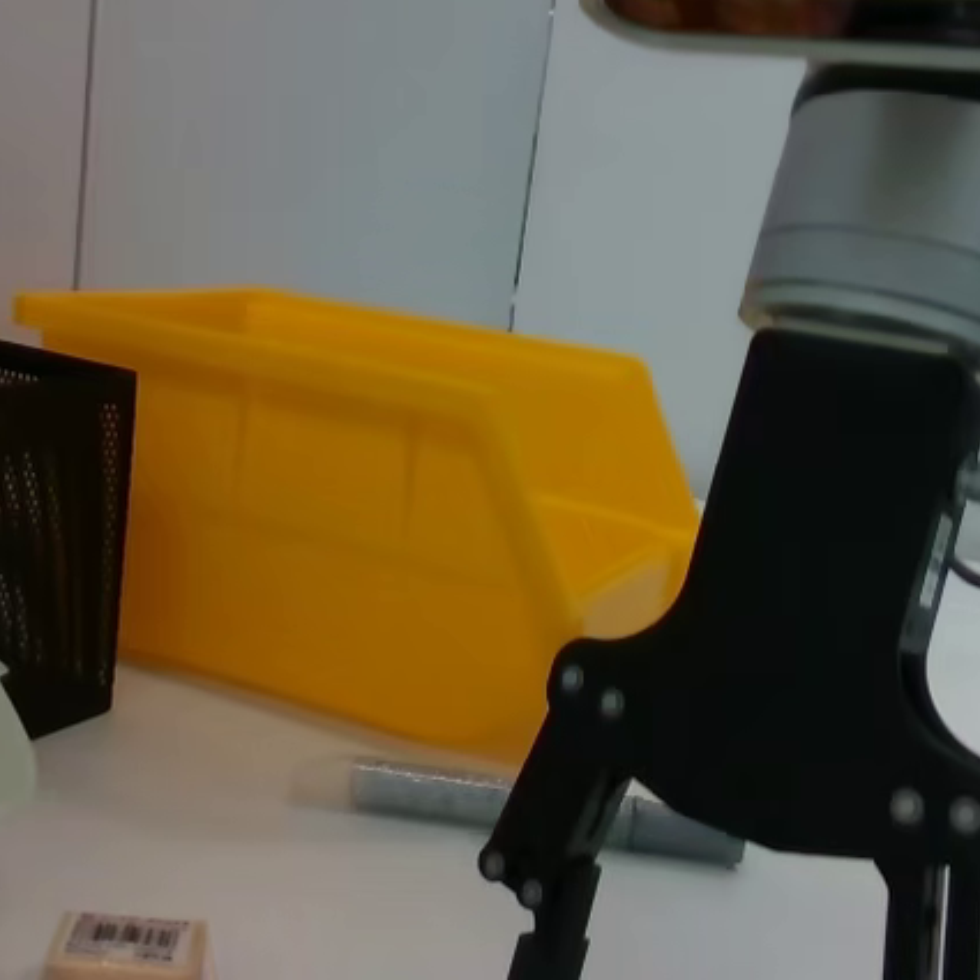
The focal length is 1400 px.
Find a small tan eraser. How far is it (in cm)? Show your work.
Position in the image: (125, 937)
Endpoints: (51, 945), (208, 945)
Size in pixels = 208 − 51 = 157 px
Actual size ≈ 3.3 cm
Depth = focal length × actual size / size in pixels = 1400 × 3.3 / 157 = 29.4 cm
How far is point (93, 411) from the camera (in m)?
0.417
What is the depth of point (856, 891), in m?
0.396
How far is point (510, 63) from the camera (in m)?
0.882
